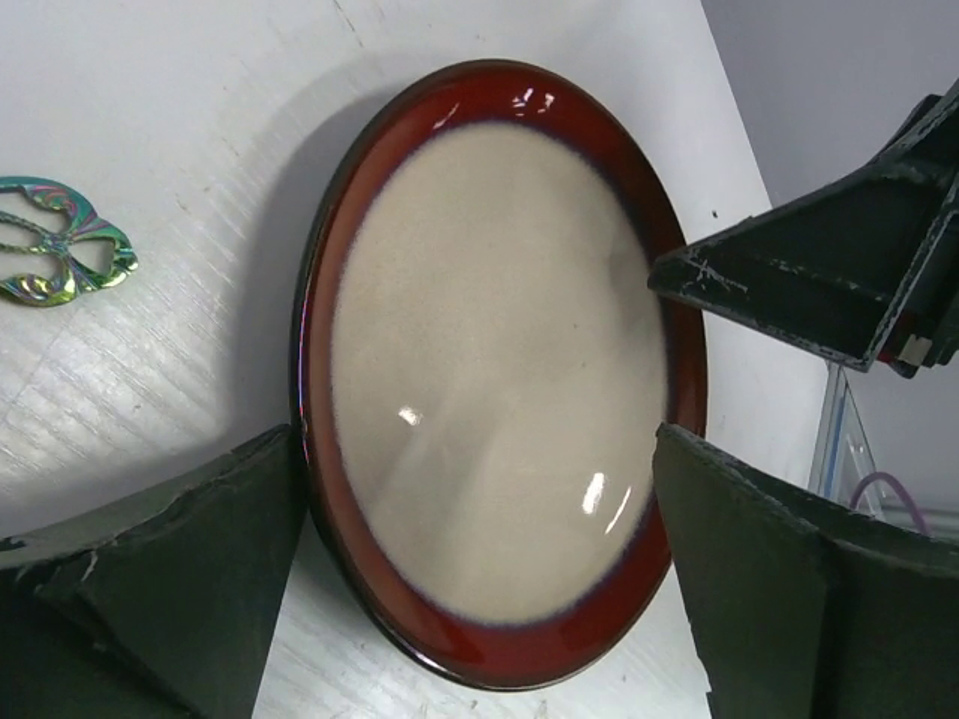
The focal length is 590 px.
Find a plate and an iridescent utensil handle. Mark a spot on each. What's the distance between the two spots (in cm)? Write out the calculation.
Plate: at (490, 363), depth: about 20.2 cm
Iridescent utensil handle: at (75, 277), depth: about 11.7 cm
Difference across the image: about 8.7 cm
Depth difference = 20.2 - 11.7 = 8.5 cm
Distance = sqrt(difference across the image^2 + depth difference^2) = sqrt(8.7^2 + 8.5^2) = 12.2 cm
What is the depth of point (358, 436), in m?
0.16
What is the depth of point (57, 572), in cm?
6.1
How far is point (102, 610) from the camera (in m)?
0.07
